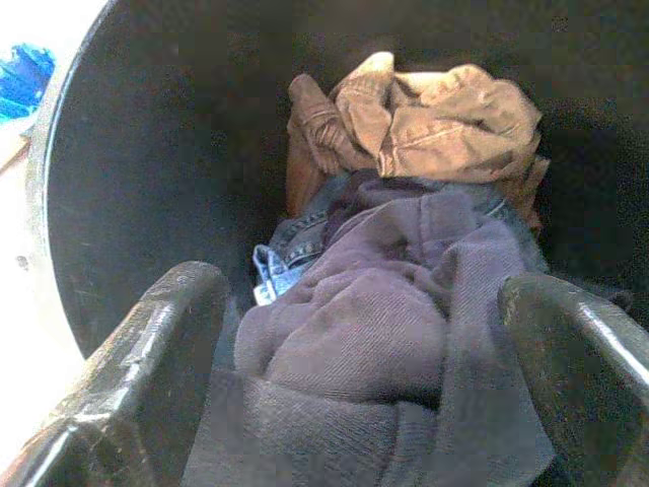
depth from camera for the crumpled purplish-grey garment at [375, 346]
Round it. Say it as you would aloud.
eleven centimetres
how much further is the surface at [397, 65] than the black bucket at [133, 172] from the cam
Round it. Say it as you would aloud.
seven centimetres
Q: distance between the crumpled purplish-grey garment at [375, 346] and the black bucket at [133, 172]? Round it. Say it as you would aloud.
nineteen centimetres
Farther one, the surface at [502, 216] or the surface at [134, 89]?
the surface at [502, 216]
I need to know: is the surface at [163, 68] over 10 centimetres from the camera? Return a boolean.
true
Would you say the surface at [178, 191] is behind the surface at [543, 417], depth-wise, from the camera's view? Return a boolean.
true
